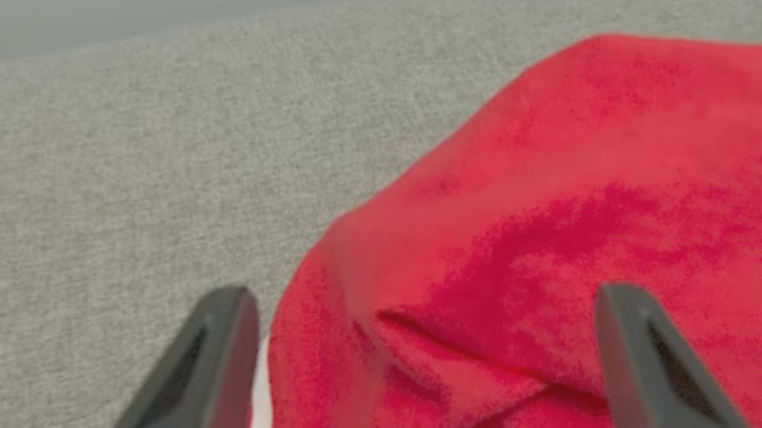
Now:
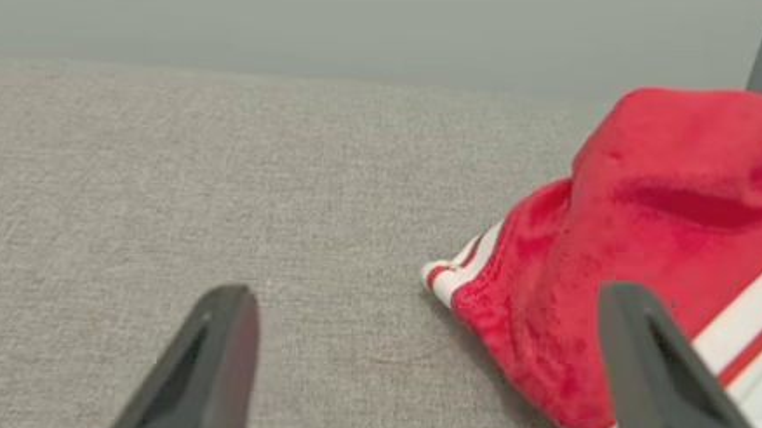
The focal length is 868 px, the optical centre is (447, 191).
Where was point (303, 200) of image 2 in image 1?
[29, 329]
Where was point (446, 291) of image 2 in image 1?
out of view
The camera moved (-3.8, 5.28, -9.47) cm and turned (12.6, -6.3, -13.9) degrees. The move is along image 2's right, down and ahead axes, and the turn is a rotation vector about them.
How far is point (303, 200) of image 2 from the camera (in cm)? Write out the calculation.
Same point in image 1: (29, 329)
Lens distortion: small
Corrected for the turn = (29, 329) rotated by (-12.6, 6.3, 13.9) degrees = (81, 425)
Shift in y = 425 - 200 = 225 px
Pixels from centre = 425 - 191 = 234 px
Depth = (focal length * move down - pixels from centre * move ahead) / shift = (868 * 5.28 - 234 * (-9.47)) / 225 = (4583.04 - (-2215.98)) / 225 = 6799.02 / 225 = 30.2 cm
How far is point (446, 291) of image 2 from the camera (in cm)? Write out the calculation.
Same point in image 1: out of view, so can't triangulate
Estimated depth ~ 24.7 cm
